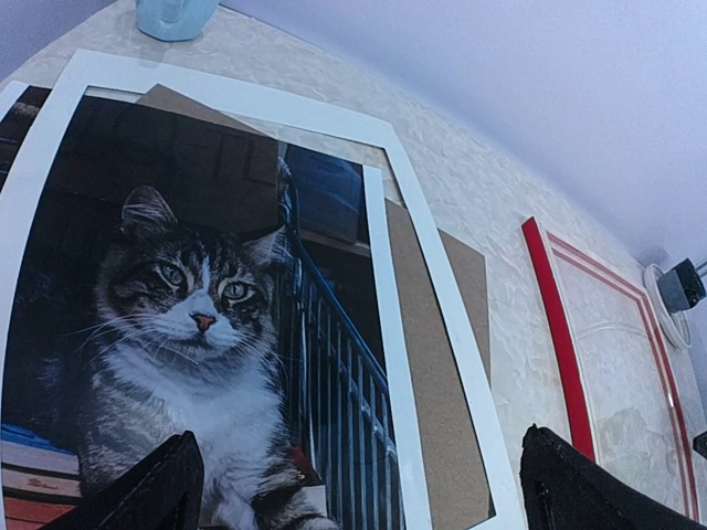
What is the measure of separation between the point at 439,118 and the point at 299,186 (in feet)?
0.885

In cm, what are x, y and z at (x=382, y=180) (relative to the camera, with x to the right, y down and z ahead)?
(2.3, -6.9, 31.2)

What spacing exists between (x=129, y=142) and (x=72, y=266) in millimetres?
93

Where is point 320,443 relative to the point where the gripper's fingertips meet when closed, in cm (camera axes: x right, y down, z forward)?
(-1.8, 3.5, 8.2)

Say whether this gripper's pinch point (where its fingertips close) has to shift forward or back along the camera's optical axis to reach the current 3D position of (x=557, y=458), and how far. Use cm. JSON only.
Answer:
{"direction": "back", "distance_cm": 2.0}

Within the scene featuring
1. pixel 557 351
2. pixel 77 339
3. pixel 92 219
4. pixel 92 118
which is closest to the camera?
pixel 77 339

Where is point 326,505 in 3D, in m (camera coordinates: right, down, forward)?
(-0.013, 0.112, 0.159)

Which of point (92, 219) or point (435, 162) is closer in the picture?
point (92, 219)

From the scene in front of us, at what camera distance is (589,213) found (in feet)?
1.993

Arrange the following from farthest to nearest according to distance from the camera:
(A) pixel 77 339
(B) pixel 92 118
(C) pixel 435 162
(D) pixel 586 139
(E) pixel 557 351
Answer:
(D) pixel 586 139, (C) pixel 435 162, (E) pixel 557 351, (B) pixel 92 118, (A) pixel 77 339

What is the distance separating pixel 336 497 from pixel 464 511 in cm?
8.3

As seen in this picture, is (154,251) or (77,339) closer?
(77,339)

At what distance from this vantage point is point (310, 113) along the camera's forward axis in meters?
0.316

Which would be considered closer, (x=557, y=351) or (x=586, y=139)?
(x=557, y=351)

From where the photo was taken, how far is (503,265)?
0.346m

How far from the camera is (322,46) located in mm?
422

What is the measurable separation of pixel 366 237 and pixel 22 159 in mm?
228

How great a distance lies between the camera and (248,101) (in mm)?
285

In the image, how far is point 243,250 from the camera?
21.1 centimetres

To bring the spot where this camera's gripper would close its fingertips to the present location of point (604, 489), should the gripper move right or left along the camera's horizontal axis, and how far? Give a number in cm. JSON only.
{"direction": "right", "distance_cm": 4.9}

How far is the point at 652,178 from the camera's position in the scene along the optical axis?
0.526m

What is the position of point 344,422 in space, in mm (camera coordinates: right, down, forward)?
(-5, 79, 188)

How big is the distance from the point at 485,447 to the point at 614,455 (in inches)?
8.00

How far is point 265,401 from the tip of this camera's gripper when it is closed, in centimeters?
9.1

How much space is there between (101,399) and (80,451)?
2.5 centimetres

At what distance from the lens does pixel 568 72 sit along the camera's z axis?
16.45 inches

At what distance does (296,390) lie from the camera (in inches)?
7.28
